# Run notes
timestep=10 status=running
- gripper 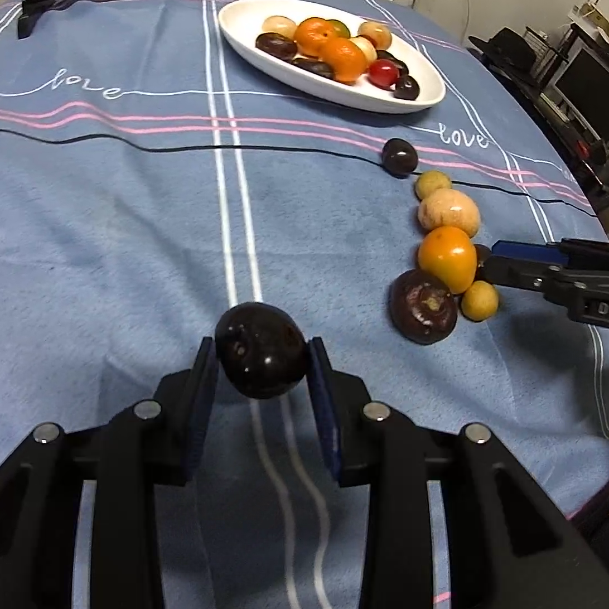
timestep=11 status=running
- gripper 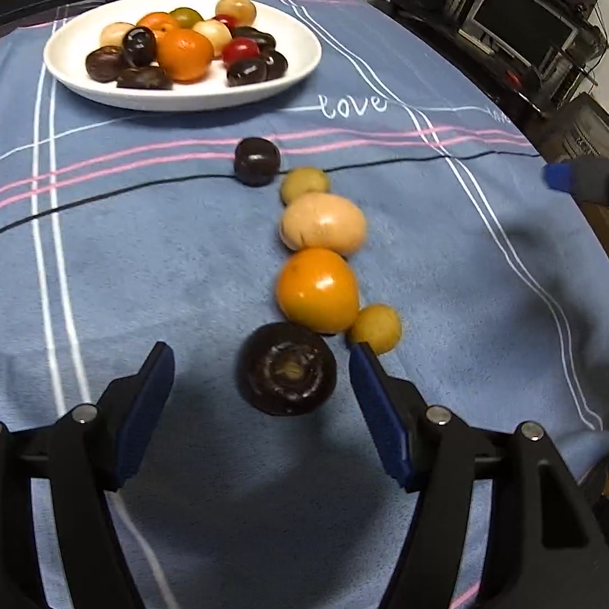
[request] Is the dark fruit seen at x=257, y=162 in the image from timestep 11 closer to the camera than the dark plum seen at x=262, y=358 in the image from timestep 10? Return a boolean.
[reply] false
